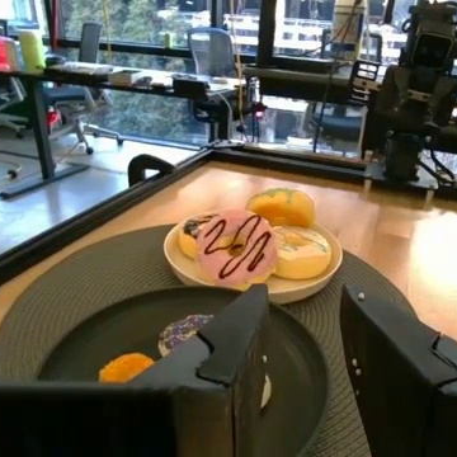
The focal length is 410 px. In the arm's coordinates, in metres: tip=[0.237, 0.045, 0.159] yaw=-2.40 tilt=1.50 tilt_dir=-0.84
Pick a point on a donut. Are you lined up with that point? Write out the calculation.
Donut: pixel (235, 258)
Spot straight below the gripper: below the picture
Gap right in the picture ≈ -0.031 m
Gap up in the picture ≈ 0.259 m
Picture right, in the arm's axes = (cos(yaw), sin(yaw)) = (cos(-2.40), sin(-2.40)) = (-0.737, -0.675)
Picture up, in the arm's axes = (-sin(yaw), cos(yaw)) = (0.675, -0.737)
Move = gap right · picture right + gap up · picture up = -0.031 · (-0.737, -0.675) + 0.259 · (0.675, -0.737) = (0.198, -0.170) m
New position = tip + move = (0.237, 0.045) + (0.198, -0.170) = (0.435, -0.125) m
Length of the move = √(0.198² + (-0.170)²) = 0.261 m
Lined up (within 0.02 m)? 0.261 ≥ 0.02, so no
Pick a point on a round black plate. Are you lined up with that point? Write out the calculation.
Round black plate: pixel (119, 330)
Spot straight below the gripper: below the picture
Gap right in the picture ≈ -0.112 m
Gap up in the picture ≈ 0.166 m
Picture right, in the arm's axes = (cos(yaw), sin(yaw)) = (cos(-2.40), sin(-2.40)) = (-0.737, -0.675)
Picture up, in the arm's axes = (-sin(yaw), cos(yaw)) = (0.675, -0.737)
Move = gap right · picture right + gap up · picture up = -0.112 · (-0.737, -0.675) + 0.166 · (0.675, -0.737) = (0.195, -0.047) m
New position = tip + move = (0.237, 0.045) + (0.195, -0.047) = (0.432, -0.002) m
Length of the move = √(0.195² + (-0.047)²) = 0.201 m
Lined up (within 0.02 m)? 0.201 ≥ 0.02, so no
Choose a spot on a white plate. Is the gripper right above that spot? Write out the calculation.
White plate: pixel (288, 291)
Spot straight below the gripper: below the picture
Gap right in the picture ≈ 0.020 m
Gap up in the picture ≈ 0.230 m
Picture right, in the arm's axes = (cos(yaw), sin(yaw)) = (cos(-2.40), sin(-2.40)) = (-0.737, -0.675)
Picture up, in the arm's axes = (-sin(yaw), cos(yaw)) = (0.675, -0.737)
Move = gap right · picture right + gap up · picture up = 0.020 · (-0.737, -0.675) + 0.230 · (0.675, -0.737) = (0.141, -0.183) m
New position = tip + move = (0.237, 0.045) + (0.141, -0.183) = (0.378, -0.138) m
Length of the move = √(0.141² + (-0.183)²) = 0.231 m
Lined up (within 0.02 m)? 0.231 ≥ 0.02, so no
